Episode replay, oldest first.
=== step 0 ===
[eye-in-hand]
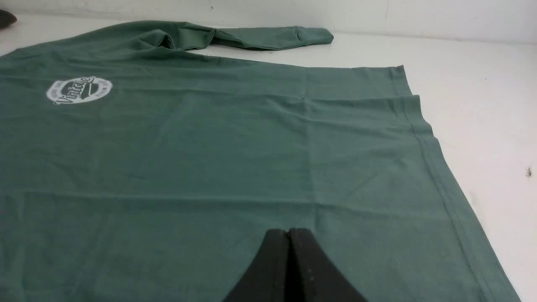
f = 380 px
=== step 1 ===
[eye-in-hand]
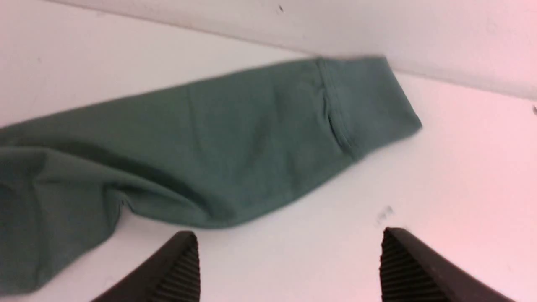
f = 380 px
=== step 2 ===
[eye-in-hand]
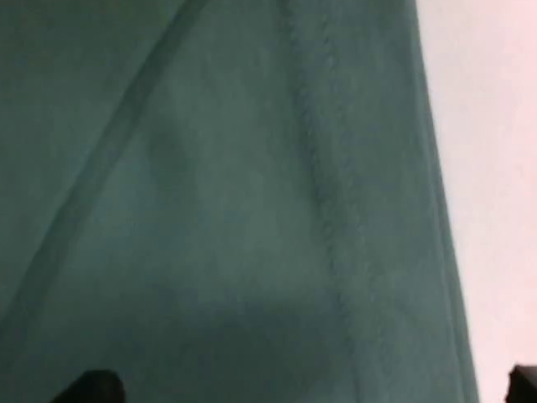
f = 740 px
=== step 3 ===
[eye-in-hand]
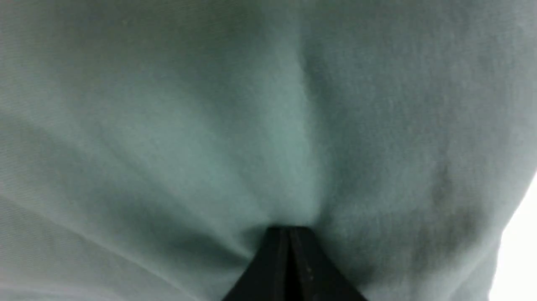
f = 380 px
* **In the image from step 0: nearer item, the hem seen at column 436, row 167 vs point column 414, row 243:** point column 414, row 243
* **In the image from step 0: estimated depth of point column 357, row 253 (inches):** 12
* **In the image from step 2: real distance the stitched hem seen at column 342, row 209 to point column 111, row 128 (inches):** 2
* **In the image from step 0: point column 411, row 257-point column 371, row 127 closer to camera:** point column 411, row 257
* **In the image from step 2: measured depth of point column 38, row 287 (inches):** 6
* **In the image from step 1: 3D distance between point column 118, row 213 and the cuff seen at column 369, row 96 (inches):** 8
